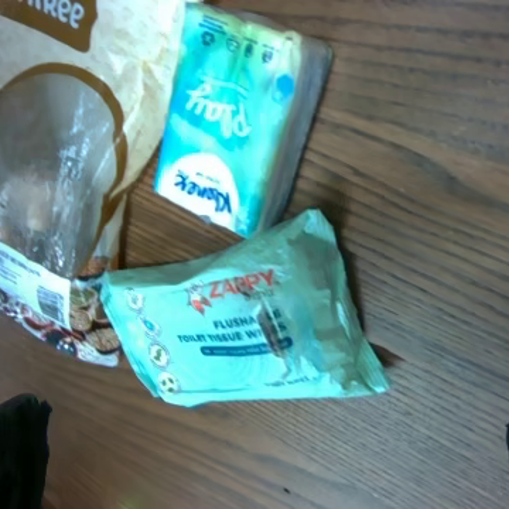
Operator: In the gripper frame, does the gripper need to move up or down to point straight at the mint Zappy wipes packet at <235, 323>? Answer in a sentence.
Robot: For pointing at the mint Zappy wipes packet at <235, 323>, the required vertical shift in gripper coordinates is down.
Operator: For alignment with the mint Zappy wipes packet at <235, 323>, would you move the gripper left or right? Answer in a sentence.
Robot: With the gripper as reference, the mint Zappy wipes packet at <235, 323> sits to the left.
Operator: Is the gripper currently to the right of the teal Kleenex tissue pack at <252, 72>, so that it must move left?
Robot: Yes.
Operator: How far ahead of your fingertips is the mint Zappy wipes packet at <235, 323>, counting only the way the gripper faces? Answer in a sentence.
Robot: For the fingertips to be even with the mint Zappy wipes packet at <235, 323>, the arm must advance 9 cm.
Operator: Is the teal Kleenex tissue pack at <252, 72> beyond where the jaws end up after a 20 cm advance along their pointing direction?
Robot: No.
